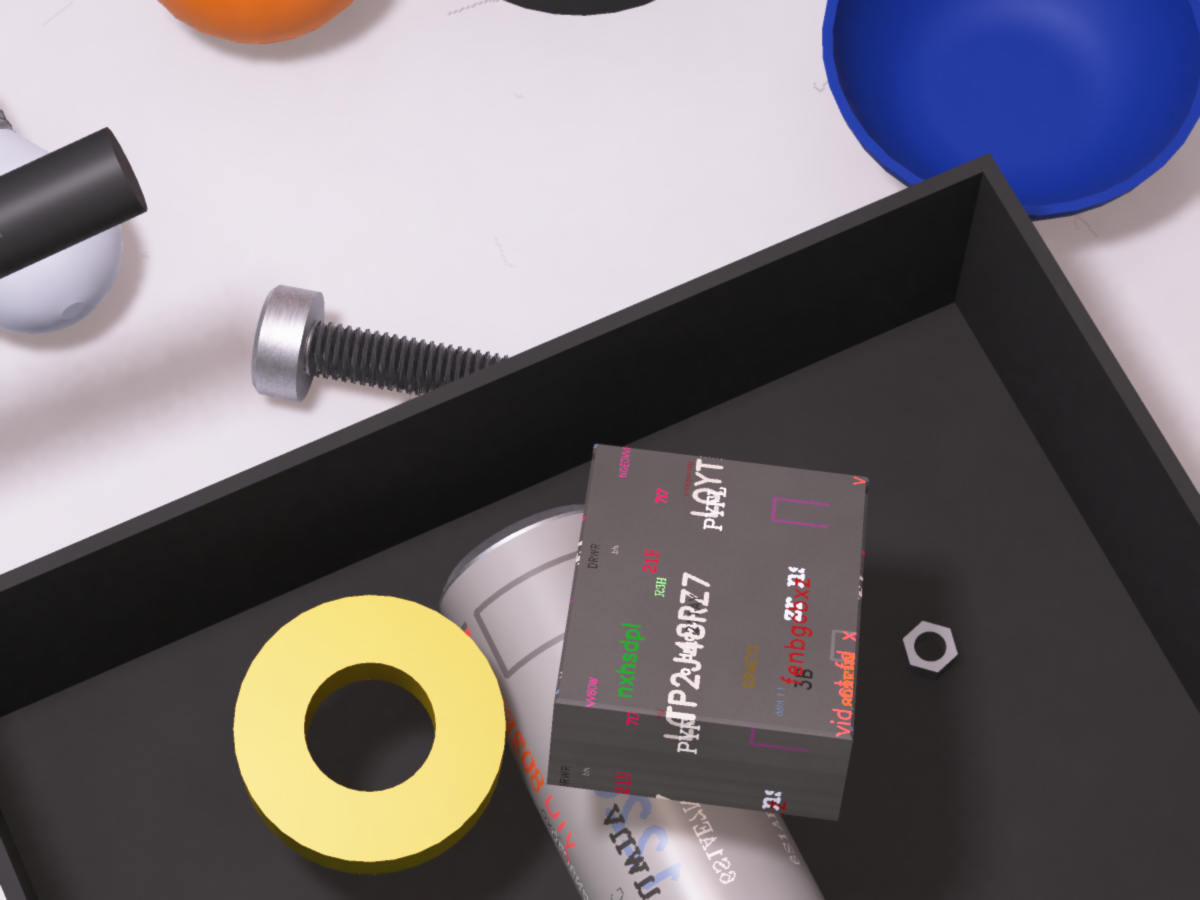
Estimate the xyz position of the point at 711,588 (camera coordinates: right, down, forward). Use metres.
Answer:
(0.026, 0.032, 0.738)

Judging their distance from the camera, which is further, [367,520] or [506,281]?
[506,281]

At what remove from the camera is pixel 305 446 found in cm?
77.6

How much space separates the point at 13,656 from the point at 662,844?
0.173 metres

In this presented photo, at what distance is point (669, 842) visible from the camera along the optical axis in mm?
753

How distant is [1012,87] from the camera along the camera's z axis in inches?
35.53

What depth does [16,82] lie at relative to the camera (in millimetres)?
908

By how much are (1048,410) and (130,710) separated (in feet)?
0.835

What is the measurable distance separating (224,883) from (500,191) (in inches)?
8.47

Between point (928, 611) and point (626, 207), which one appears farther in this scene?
point (626, 207)

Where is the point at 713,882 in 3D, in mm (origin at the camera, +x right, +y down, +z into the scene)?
(27, 103, 748)

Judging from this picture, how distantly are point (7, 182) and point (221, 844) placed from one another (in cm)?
18.4

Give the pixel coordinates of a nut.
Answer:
[936,637]

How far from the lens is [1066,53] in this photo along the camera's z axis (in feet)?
2.976

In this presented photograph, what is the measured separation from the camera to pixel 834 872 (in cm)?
80.5

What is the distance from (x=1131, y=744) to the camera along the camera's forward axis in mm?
819

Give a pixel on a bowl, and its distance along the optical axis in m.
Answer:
(1019, 90), 0.902 m

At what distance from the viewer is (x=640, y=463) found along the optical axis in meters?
0.767
